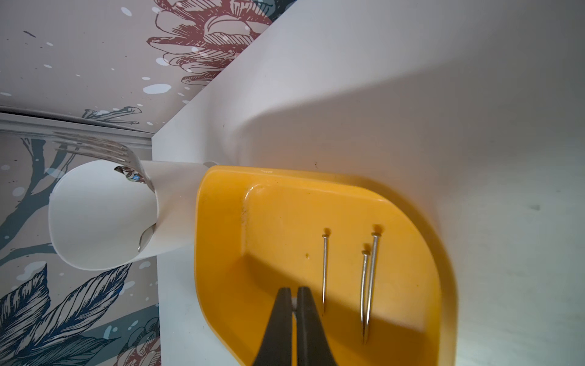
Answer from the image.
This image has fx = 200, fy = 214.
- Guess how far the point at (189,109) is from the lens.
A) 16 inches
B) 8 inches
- A) 16 inches
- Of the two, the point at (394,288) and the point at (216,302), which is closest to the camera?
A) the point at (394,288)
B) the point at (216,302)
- A) the point at (394,288)
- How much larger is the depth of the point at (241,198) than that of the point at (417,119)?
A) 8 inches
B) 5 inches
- B) 5 inches
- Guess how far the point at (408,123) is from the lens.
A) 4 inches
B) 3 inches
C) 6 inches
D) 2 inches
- C) 6 inches
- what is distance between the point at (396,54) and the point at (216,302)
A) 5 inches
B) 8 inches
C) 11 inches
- C) 11 inches
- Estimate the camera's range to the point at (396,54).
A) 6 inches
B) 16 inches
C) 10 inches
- A) 6 inches
